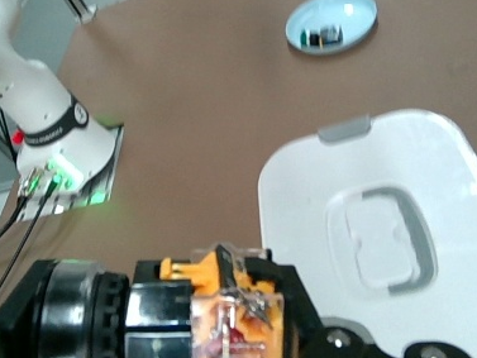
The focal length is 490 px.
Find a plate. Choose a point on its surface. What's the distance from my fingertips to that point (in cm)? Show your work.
Where the fingertips would meet: at (169, 285), depth ≈ 16.4 cm
Plate: at (348, 9), depth ≈ 99.9 cm
Ahead = object depth − fingertip depth = 99.9 − 16.4 = 83.5 cm
Right of the fingertips ≈ 31.1 cm
Down from the fingertips ≈ -25.9 cm
Distance = √(ahead² + right² + down²) = √(83.5² + 31.1² + (-25.9)²) = 92.8 cm
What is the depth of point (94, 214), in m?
0.896
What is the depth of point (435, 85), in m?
0.794
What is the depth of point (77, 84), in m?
1.254
